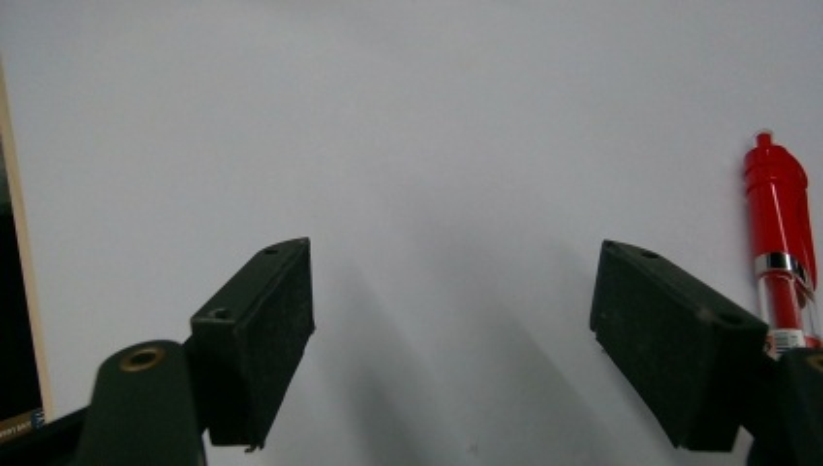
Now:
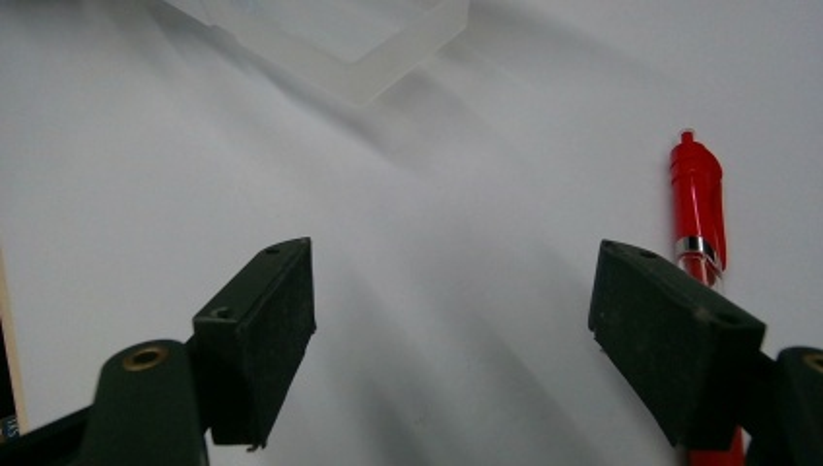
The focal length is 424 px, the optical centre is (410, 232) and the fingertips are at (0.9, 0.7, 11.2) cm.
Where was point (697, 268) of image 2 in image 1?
[783, 288]
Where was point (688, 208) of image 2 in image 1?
[769, 220]
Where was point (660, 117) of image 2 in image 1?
[731, 117]
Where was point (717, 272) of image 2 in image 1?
[808, 294]
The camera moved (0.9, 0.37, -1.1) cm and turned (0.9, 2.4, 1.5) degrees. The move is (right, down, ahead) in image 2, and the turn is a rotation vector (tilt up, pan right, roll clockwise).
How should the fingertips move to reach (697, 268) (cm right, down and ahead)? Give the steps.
In image 1: (783, 288)
Lens distortion: small
Corrected for the turn = (783, 288) rotated by (-0.9, -2.4, -1.5) degrees = (755, 283)
Parallax in x = 755 − 697 = 58 px
Pixels from centre = 755 − 410 = 345 px
Depth = (focal length × move right − pixels from centre × move ahead) / parallax = (424 × 0.9 − 345 × (-1.1)) / 58 = (381.6 − (-379.5)) / 58 = 761.1 / 58 = 13.1 cm
Right of the camera = (x − centre x) × depth / focal length = (697 − 410) × 13.1 / 424 = 8.9 cm
Down from the camera = (y − centre y) × depth / focal length = (268 − 232) × 13.1 / 424 = 1.1 cm
Offset = (right, down, depth) − fingertips = (8.9, 1.1, 13.1) − (0.9, 0.7, 11.2) = (8.0, 0.4, 1.9) cm
Between the fingers? no
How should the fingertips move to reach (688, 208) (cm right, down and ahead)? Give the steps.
In image 1: (769, 220)
Lens distortion: small
Corrected for the turn = (769, 220) rotated by (-0.9, -2.4, -1.5) degrees = (739, 218)
Parallax in x = 739 − 688 = 51 px
Pixels from centre = 739 − 410 = 329 px
Depth = (focal length × move right − pixels from centre × move ahead) / parallax = (424 × 0.9 − 329 × (-1.1)) / 51 = (381.6 − (-361.9)) / 51 = 743.5 / 51 = 14.6 cm
Right of the camera = (x − centre x) × depth / focal length = (688 − 410) × 14.6 / 424 = 9.6 cm
Down from the camera = (y − centre y) × depth / focal length = (208 − 232) × 14.6 / 424 = -0.8 cm
Offset = (right, down, depth) − fingertips = (9.6, -0.8, 14.6) − (0.9, 0.7, 11.2) = (8.7, -1.5, 3.4) cm
Between the fingers? no
